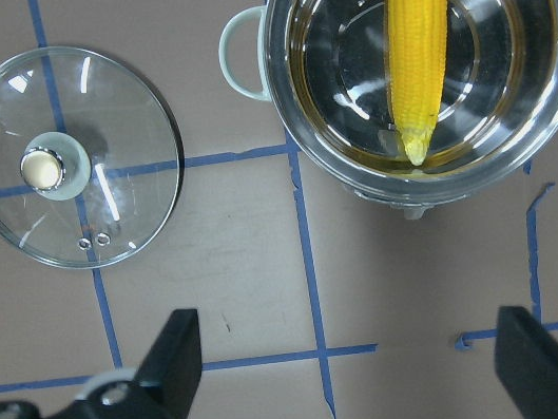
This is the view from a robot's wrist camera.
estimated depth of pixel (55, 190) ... 51 centimeters
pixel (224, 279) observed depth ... 56 centimeters
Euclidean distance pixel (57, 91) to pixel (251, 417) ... 43 centimeters
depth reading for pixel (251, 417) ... 60 centimeters
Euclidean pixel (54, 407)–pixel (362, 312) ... 39 centimeters
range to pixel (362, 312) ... 55 centimeters
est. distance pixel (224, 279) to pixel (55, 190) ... 20 centimeters
